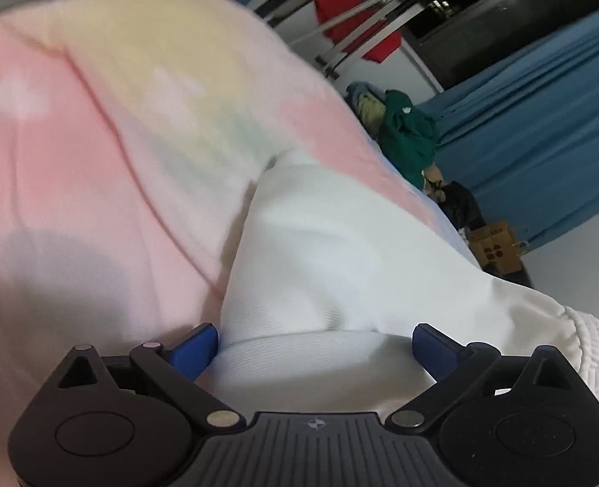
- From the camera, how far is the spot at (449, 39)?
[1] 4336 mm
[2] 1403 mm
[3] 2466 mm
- [2] 1403 mm
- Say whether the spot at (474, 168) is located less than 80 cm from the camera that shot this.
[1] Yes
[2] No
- [2] No
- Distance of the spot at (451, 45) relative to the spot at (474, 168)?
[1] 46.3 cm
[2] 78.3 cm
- [2] 78.3 cm
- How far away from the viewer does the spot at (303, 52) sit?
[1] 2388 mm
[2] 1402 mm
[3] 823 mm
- [2] 1402 mm
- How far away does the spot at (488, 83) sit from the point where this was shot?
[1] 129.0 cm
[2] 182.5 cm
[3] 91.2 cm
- [1] 129.0 cm
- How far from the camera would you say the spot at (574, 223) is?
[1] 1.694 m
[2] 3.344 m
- [1] 1.694 m
